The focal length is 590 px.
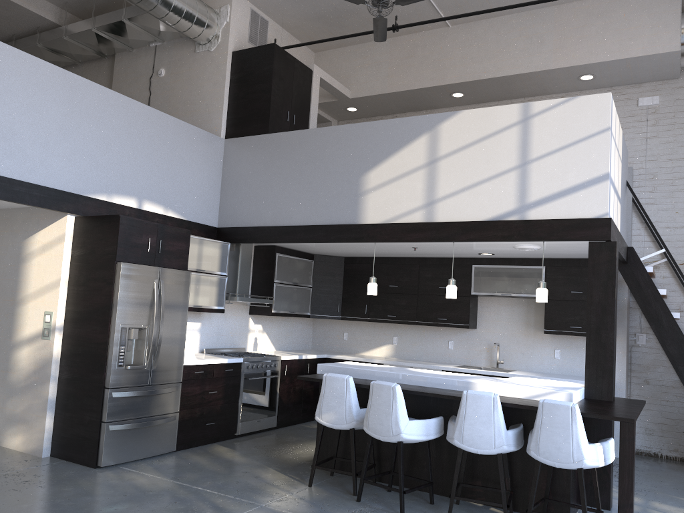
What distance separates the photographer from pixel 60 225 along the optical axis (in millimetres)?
5486

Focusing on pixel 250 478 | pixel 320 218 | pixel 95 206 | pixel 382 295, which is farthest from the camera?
pixel 382 295

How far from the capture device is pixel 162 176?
6423 millimetres

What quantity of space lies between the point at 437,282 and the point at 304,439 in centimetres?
268

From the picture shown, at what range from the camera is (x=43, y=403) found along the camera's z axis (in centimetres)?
534

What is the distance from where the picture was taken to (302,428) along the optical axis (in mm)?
7386

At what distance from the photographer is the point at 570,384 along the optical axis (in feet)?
16.9

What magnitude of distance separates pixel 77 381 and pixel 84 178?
6.17ft

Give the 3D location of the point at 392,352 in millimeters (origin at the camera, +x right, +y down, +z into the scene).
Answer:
(716, 1230, 8403)

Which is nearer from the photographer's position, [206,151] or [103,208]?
[103,208]

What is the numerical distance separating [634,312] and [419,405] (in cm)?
373

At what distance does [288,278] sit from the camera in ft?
26.0

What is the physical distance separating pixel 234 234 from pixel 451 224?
267cm

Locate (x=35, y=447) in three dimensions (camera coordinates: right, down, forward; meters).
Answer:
(-2.76, 1.64, 5.33)

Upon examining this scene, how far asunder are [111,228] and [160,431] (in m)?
1.93

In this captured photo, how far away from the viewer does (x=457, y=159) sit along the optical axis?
575 centimetres

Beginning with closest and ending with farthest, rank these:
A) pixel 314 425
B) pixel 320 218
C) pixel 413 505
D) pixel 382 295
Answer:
1. pixel 413 505
2. pixel 320 218
3. pixel 314 425
4. pixel 382 295

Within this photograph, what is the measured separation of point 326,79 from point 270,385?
4.18m

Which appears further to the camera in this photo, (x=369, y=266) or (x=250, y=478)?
(x=369, y=266)

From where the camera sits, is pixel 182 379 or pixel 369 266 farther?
pixel 369 266

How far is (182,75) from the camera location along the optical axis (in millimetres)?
7731

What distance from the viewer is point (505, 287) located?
7.37 m

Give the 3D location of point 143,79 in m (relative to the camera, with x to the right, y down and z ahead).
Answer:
(-2.71, -2.54, 8.10)
